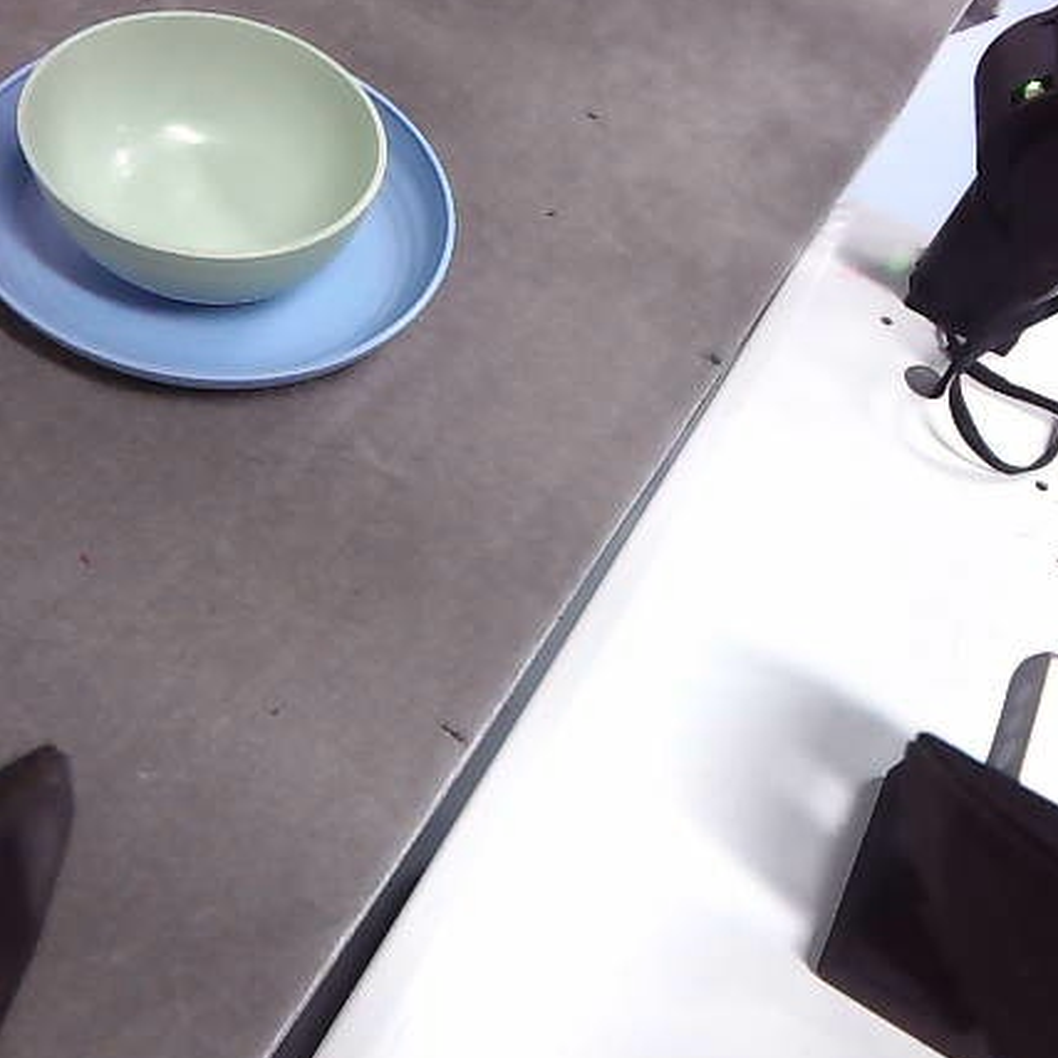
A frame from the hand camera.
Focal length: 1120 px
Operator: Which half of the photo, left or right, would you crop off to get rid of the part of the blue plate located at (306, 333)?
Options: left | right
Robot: left
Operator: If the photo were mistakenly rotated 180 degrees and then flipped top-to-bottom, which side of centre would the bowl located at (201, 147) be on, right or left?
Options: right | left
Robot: right
